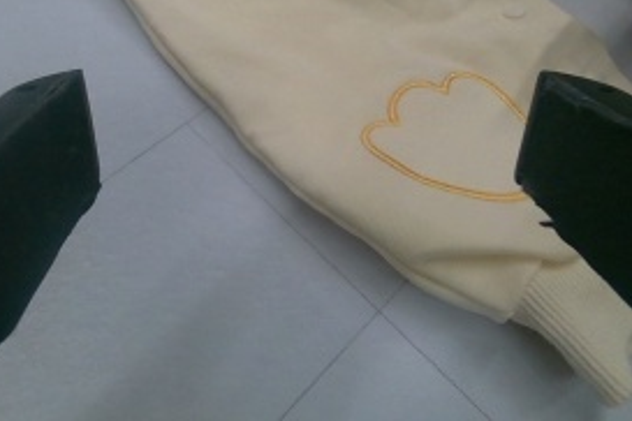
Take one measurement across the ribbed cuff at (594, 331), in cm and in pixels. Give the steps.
Actual size ≈ 3.1 cm
Edges: (535, 278), (628, 362)
Size in pixels = √((628 - 535)² + (362 - 278)²) = 125 px
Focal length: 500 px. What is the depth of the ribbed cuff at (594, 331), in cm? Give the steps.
Distance = focal length · actual size / size in pixels = 500 · 3.1 / 125 = 12.4 cm
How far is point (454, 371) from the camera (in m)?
0.144
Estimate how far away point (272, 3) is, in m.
0.207
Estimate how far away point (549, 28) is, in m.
0.193
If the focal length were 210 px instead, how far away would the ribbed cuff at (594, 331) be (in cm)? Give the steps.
Distance = focal length · actual size / size in pixels = 210 · 3.1 / 125 = 5.2 cm
